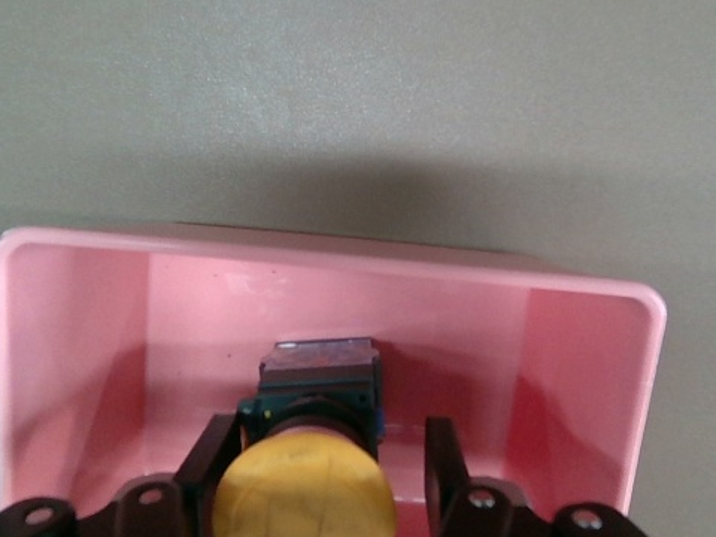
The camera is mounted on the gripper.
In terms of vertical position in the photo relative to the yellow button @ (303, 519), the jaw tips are further up.
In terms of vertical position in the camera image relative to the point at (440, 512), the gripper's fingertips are further up.
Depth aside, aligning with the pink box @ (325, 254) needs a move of 0 mm to the left and 60 mm up.
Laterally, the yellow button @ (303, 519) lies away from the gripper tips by 4 mm to the left.
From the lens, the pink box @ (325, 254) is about 131 mm away.
